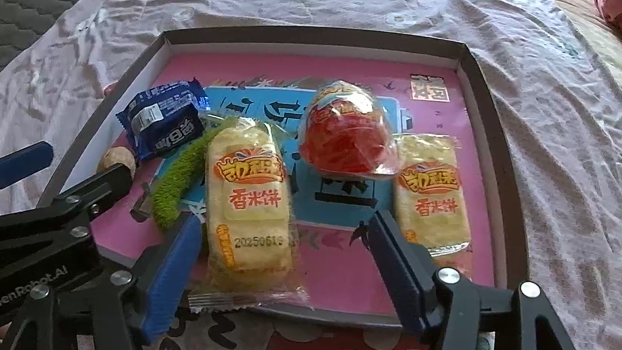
If x increases rightward in the image, is the image x of the yellow rice-cracker pack minus the image x of the red plastic-wrapped egg located at [344, 133] negative or positive?
negative
If an outpainting tool extended the scene outward past the red plastic-wrapped egg located at [344, 133], away from the yellow rice-cracker pack, which border would grow, right or left?
right
In top-left-origin pixel coordinates, would checking whether the y of the yellow rice-cracker pack is below the y of the red plastic-wrapped egg located at [344, 133] numerically return true?
no
